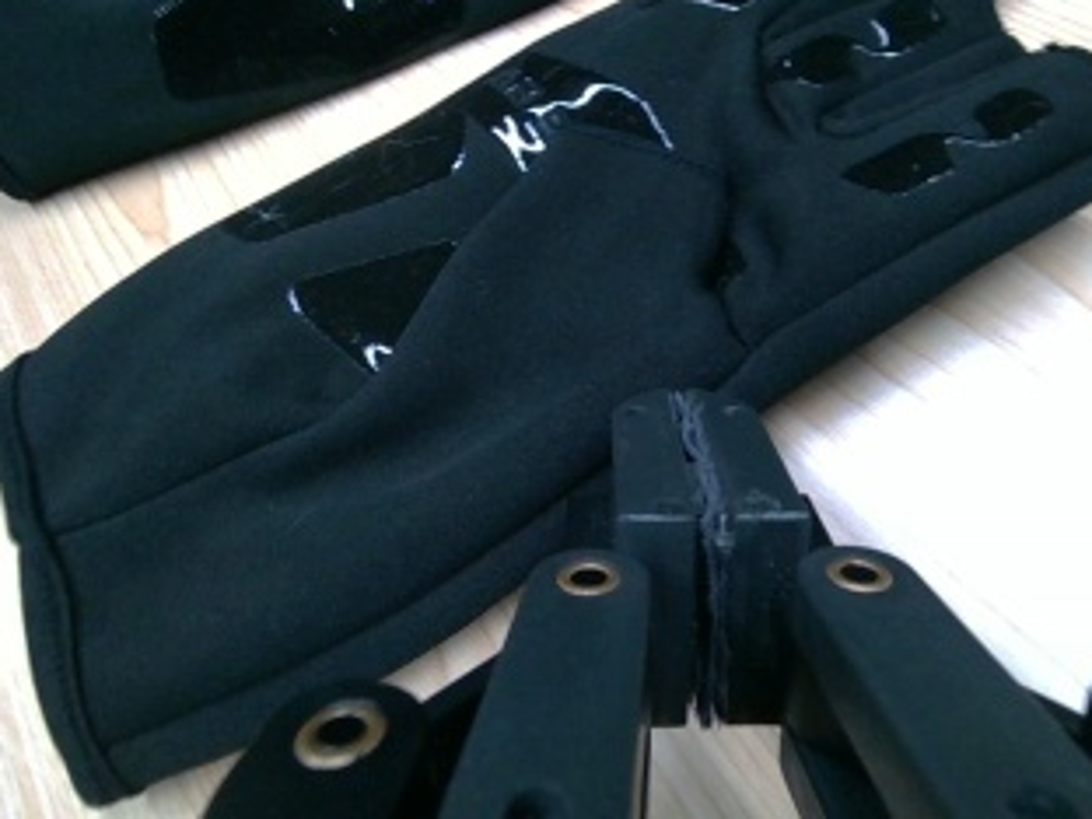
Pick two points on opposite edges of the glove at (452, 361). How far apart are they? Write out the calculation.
Real span ≈ 17.1 cm
Opposite edges: (26, 605), (1010, 43)
Span in the image = √((1010 − 26)² + (605 − 43)²) = 1133 px
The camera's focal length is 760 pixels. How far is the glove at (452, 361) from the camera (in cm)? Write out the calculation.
Depth = focal length × real span ÷ span in the image = 760 × 17.1 ÷ 1133 = 11.5 cm
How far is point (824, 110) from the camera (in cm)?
12.7
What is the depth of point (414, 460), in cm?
10.6
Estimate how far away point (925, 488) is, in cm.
11.2
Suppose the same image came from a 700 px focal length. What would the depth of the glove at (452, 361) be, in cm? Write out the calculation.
Depth = focal length × real span ÷ span in the image = 700 × 17.1 ÷ 1133 = 10.6 cm
